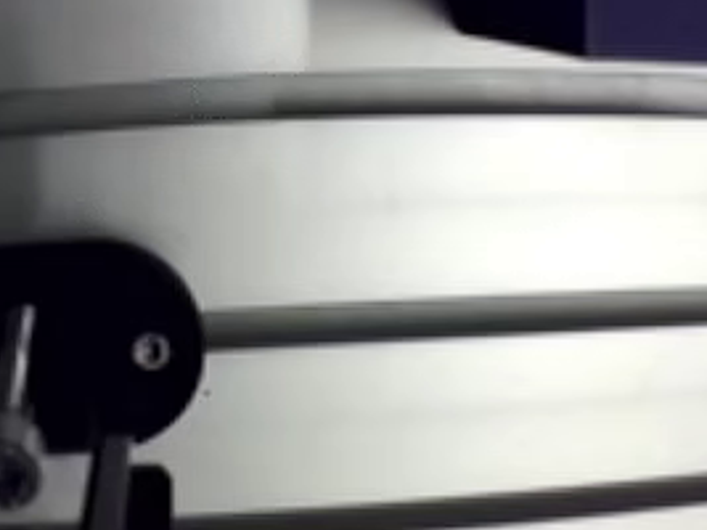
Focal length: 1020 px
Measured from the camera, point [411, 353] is 9 inches away.
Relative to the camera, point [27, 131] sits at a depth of 8 inches.
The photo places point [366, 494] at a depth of 9 inches.
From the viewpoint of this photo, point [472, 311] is 9 inches away.
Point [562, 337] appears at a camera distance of 9 inches.
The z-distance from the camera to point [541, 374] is 9 inches.
